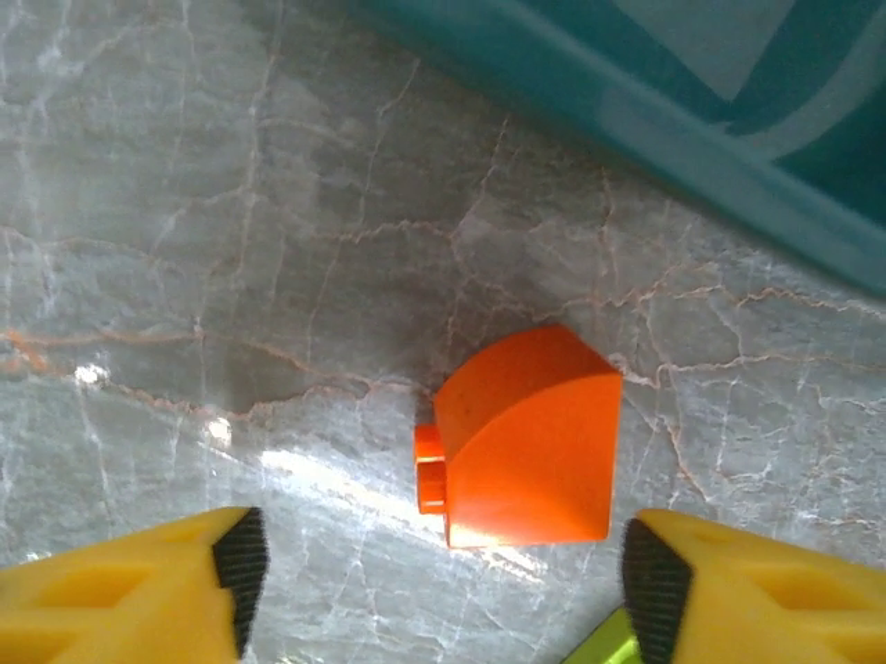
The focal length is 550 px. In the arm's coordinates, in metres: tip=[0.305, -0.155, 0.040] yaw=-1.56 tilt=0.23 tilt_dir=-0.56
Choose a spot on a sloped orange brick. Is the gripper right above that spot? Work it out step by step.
Sloped orange brick: pixel (533, 436)
Where the gripper would land: (443, 534)
Gap right in the picture: about 0.014 m
Gap up in the picture: about 0.019 m
Picture right, in the arm's axes = (cos(yaw), sin(yaw)) = (cos(-1.56), sin(-1.56)) = (0.011, -1.000)
Picture up, in the arm's axes = (-sin(yaw), cos(yaw)) = (1.000, 0.011)
Move = gap right * picture right + gap up * picture up = 0.014 * (0.011, -1.000) + 0.019 * (1.000, 0.011) = (0.019, -0.014) m
Target = tip + move = (0.305, -0.155) + (0.019, -0.014) = (0.324, -0.169) m
Distance to move = sqrt(0.019^2 + (-0.014)^2) = 0.024 m
Lined up (within 0.02 m)? 0.024 >= 0.02, so no
